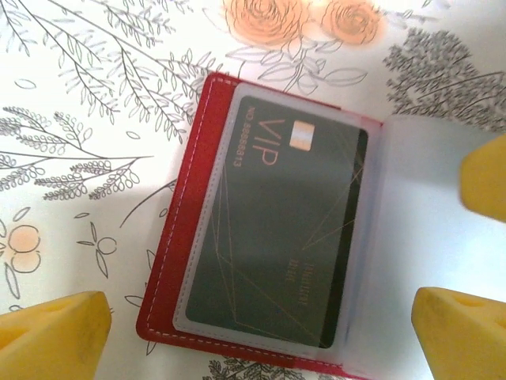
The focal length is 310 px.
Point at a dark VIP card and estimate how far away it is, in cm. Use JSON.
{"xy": [269, 279], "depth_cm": 11.3}
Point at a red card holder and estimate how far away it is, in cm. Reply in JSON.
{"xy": [155, 328], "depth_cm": 10.8}
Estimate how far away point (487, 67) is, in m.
0.150
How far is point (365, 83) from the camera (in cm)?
14.1
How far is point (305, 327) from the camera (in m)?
0.113
